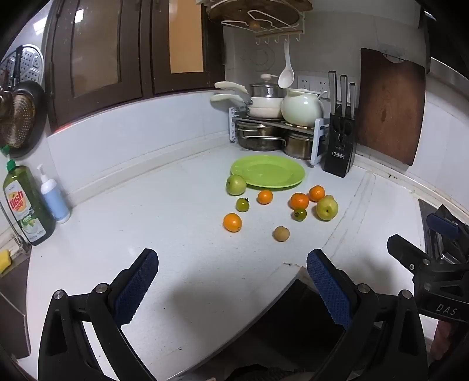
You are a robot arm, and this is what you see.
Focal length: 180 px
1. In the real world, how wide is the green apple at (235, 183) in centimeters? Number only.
4.8
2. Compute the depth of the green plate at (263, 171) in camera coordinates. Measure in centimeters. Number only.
54.3
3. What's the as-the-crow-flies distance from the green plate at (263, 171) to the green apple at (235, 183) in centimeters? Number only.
15.8
